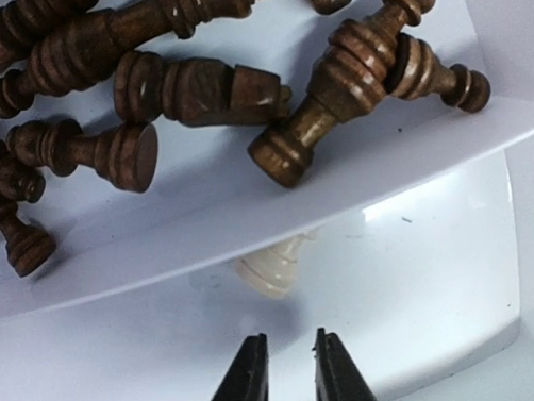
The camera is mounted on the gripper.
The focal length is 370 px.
Is the pawn at (x=31, y=245) left or right of the robot hand?

Left.

Compute the depth of the white tray at (x=501, y=18) in camera coordinates.

7.3 cm.

Give the horizontal offset in the image from the fingertips to the white tray at (x=501, y=18).

Right by 5.0 cm.

Using the camera on the wrist, should the hand be nudged up or down to point right at the pawn at (x=31, y=245)?

Up.

Please tell me the depth of the pawn at (x=31, y=245) as seen from the camera.

8.5 cm.

